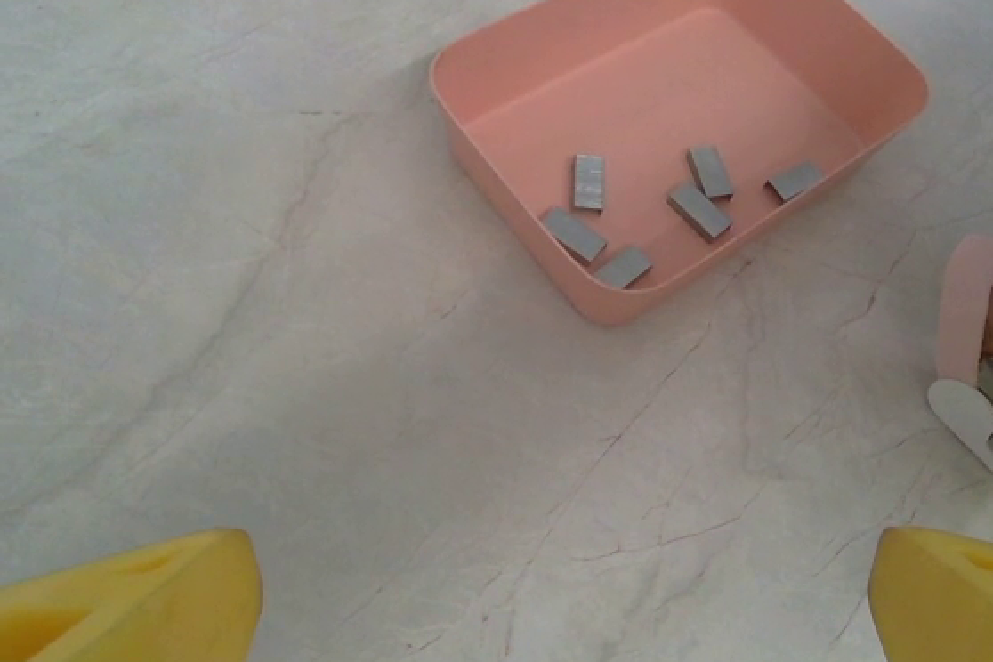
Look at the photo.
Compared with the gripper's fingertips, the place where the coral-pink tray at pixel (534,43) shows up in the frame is higher.
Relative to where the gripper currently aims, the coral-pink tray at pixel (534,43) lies 1.1 centimetres left and 4.1 centimetres up.
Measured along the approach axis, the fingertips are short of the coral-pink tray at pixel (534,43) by 25.1 centimetres.
